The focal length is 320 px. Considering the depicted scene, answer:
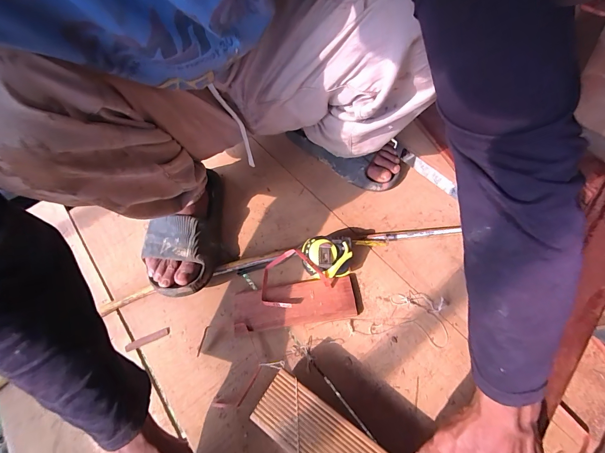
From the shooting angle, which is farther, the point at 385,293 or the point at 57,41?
the point at 385,293

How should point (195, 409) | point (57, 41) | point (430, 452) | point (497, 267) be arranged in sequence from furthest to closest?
point (195, 409)
point (430, 452)
point (497, 267)
point (57, 41)

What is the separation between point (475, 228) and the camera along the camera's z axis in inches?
10.29

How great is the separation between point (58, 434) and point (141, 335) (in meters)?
0.15

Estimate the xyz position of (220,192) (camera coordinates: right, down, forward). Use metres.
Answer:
(-0.159, -0.067, 0.621)

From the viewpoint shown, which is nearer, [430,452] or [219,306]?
[430,452]

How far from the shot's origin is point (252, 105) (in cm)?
42.6

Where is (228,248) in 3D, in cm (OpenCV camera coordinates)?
(-13.2, 4.0, 56.9)

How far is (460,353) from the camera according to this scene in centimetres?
45.7

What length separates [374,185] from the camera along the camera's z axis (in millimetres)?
591

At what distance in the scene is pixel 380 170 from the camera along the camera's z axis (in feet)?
1.95

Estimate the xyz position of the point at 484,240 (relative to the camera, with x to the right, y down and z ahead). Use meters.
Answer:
(0.149, 0.011, 0.256)

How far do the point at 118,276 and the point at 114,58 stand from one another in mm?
436

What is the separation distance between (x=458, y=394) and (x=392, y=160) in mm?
400

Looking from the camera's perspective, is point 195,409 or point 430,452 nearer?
point 430,452

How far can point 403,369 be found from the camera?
455mm

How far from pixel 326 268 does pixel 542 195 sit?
318 millimetres

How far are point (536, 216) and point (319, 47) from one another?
0.23 m

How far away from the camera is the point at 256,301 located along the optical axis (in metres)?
0.51

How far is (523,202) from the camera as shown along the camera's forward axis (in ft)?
0.72

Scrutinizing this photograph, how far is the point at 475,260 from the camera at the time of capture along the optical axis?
0.883 ft

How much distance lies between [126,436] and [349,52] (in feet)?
1.40

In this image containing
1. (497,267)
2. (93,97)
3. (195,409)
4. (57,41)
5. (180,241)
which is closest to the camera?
(57,41)
